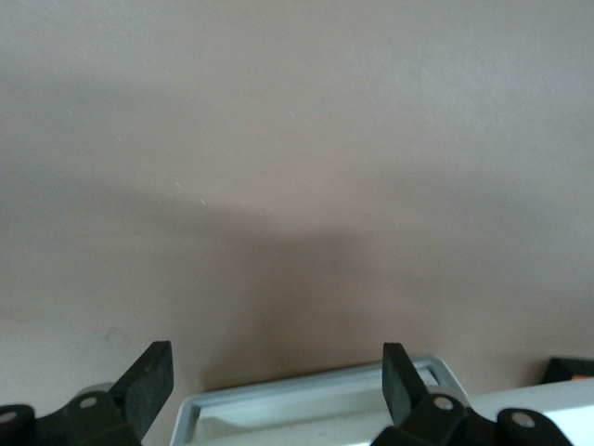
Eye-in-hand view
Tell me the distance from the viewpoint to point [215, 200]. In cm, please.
Around 32.2 centimeters

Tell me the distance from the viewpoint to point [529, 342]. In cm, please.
Around 39.7 centimeters

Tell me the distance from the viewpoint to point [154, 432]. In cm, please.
Around 41.4 centimeters

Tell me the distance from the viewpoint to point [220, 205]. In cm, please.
Around 32.4 centimeters

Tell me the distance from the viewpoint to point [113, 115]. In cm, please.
Around 29.2 centimeters

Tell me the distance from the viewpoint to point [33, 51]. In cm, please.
Around 27.3 centimeters

